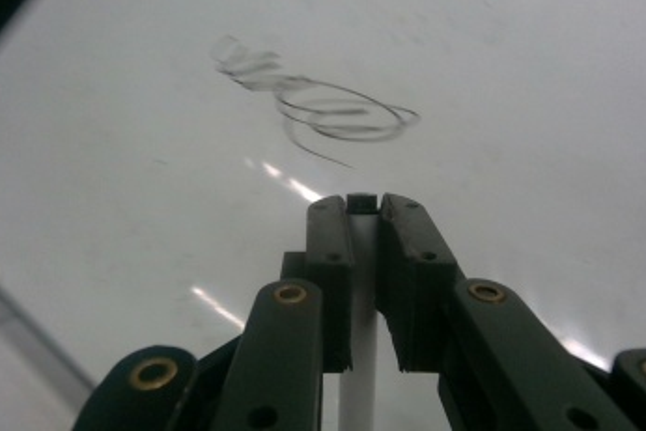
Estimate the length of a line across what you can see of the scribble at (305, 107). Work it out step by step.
True size ≈ 3.4 cm
Edge pixels: (291, 141), (317, 81)
Size in the image = √((317 − 291)² + (141 − 81)²) = 65 px
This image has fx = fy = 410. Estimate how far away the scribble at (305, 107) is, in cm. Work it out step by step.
Distance from the camera = focal length × true size / size in the image = 410 × 3.4 / 65 = 21.4 cm
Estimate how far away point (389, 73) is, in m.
0.197
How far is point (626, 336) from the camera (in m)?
0.149
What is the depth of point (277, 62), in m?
0.214
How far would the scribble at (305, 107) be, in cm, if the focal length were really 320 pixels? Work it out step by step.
Distance from the camera = focal length × true size / size in the image = 320 × 3.4 / 65 = 16.7 cm
